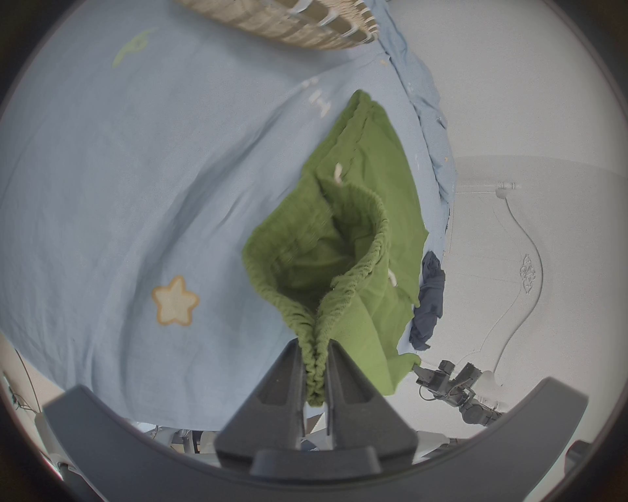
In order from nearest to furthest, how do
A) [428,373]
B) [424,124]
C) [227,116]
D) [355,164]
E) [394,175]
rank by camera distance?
[227,116] → [355,164] → [394,175] → [428,373] → [424,124]

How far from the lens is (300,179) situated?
152 millimetres

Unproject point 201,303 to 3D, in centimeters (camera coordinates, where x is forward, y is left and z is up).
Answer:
(10.9, 8.4, -3.9)

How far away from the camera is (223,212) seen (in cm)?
11.4

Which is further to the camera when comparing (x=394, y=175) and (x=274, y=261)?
(x=394, y=175)

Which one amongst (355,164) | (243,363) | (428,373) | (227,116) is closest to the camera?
(227,116)

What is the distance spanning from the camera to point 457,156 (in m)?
1.233

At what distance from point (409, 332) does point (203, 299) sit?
67.0cm

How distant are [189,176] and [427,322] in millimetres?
687

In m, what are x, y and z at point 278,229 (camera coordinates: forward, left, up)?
(0.135, 0.029, 0.018)

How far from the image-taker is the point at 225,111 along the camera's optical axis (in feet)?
0.325

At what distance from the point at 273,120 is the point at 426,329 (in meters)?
0.688

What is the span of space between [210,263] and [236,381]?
0.387ft

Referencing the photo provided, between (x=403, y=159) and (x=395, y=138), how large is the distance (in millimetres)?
48

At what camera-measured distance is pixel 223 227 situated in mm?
116

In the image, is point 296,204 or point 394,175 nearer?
point 296,204

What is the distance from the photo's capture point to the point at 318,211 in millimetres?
152

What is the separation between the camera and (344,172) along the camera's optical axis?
0.167 m

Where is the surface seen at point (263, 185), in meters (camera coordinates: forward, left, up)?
(0.133, 0.043, 0.056)

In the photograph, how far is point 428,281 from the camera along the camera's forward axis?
551mm

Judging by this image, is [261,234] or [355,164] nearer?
[261,234]

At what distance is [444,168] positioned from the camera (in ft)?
2.005

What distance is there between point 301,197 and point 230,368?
16.9 centimetres
